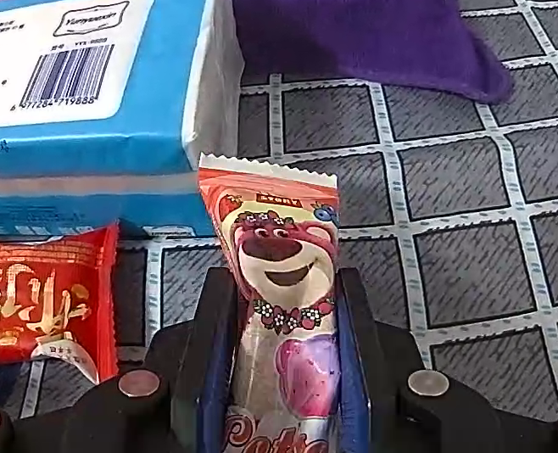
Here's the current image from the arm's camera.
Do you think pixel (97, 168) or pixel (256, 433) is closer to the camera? Should be pixel (256, 433).
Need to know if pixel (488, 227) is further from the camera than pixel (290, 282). yes
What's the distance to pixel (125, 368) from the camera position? Approximately 16.3 centimeters.
